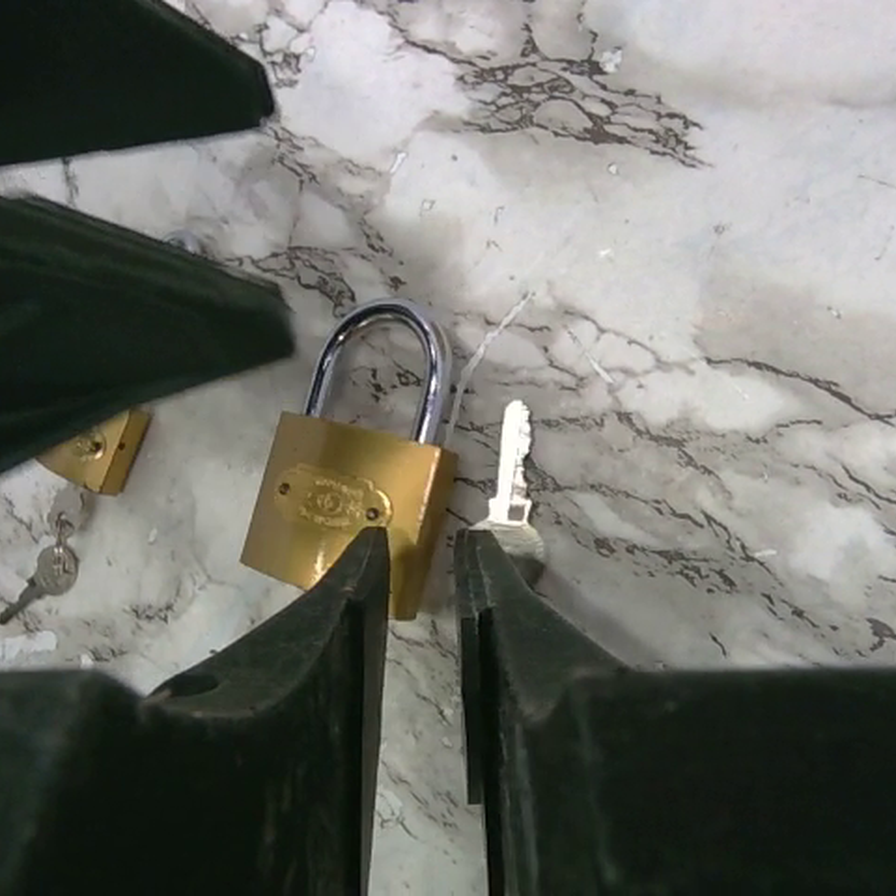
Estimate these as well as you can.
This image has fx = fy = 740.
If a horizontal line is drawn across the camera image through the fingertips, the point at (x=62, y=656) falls below it.
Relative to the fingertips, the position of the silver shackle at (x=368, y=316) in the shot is higher.
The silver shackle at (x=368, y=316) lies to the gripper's left.
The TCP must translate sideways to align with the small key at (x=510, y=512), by 1.9 centimetres to the right.
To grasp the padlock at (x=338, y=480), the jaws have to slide left.
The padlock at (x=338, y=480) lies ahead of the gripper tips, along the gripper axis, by 2.1 centimetres.
